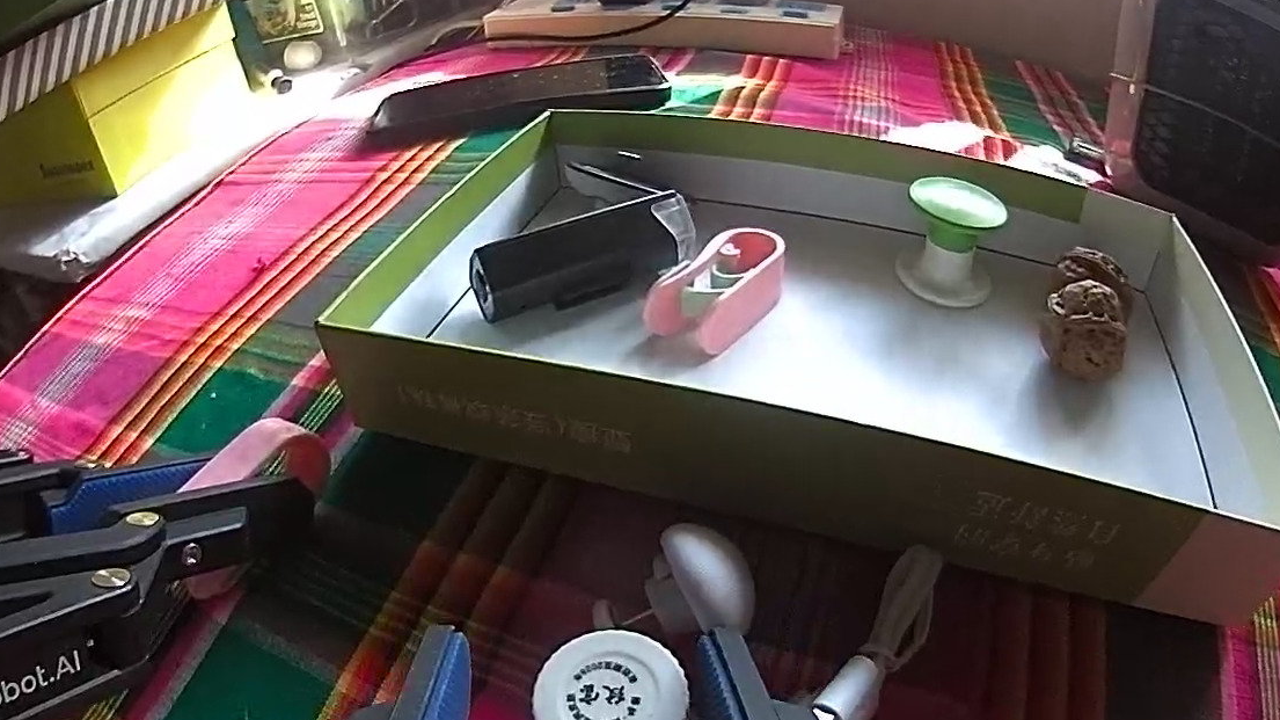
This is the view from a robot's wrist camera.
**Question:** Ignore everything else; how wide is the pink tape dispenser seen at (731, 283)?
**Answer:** Around 26 mm

